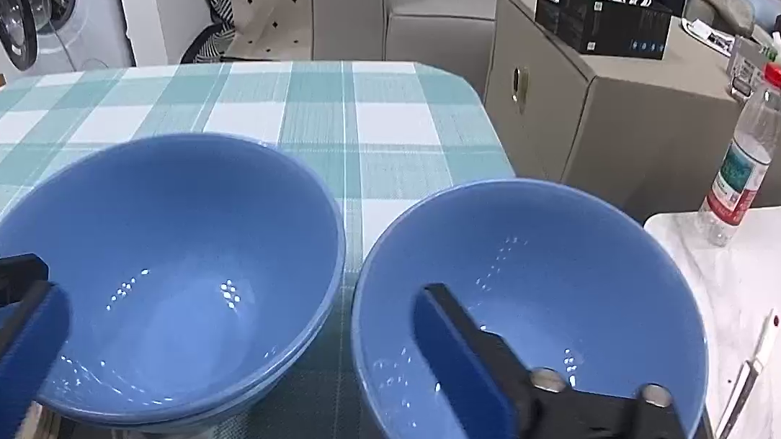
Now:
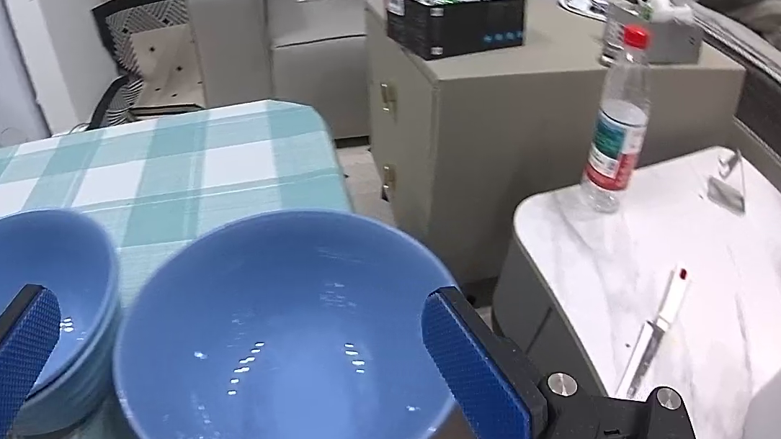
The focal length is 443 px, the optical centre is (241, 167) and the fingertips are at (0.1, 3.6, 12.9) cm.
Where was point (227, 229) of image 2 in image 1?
[460, 190]
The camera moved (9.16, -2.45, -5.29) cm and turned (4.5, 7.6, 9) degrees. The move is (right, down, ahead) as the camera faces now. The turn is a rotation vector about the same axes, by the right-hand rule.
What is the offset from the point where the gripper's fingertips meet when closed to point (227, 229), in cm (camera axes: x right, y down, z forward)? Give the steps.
In image 1: (460, 190)
Lens distortion: too large to triangulate
Depth ~ 26.3 cm
Right of the camera = (x - centre x) * depth / focal length = (227 - 241) * 26.3 / 443 = -0.8 cm
Down from the camera = (y - centre y) * depth / focal length = (229 - 167) * 26.3 / 443 = 3.7 cm
From the fingertips = (right, down, depth) - fingertips = (-0.8, 3.7, 26.3) - (0.1, 3.6, 12.9) = (-0.9, 0.1, 13.4) cm
Between the fingers? no
